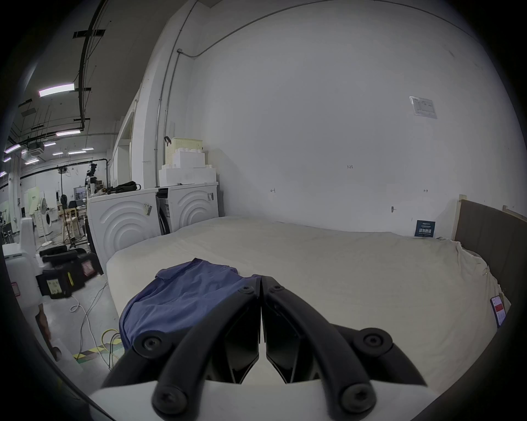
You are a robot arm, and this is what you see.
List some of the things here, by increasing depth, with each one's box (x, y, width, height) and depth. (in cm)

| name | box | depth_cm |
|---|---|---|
| blue cloth garment | [119, 258, 135, 91] | 40.9 |
| white foam box | [159, 168, 57, 19] | 112.0 |
| white foam box | [172, 150, 34, 18] | 121.2 |
| white washing machine | [158, 182, 60, 50] | 121.8 |

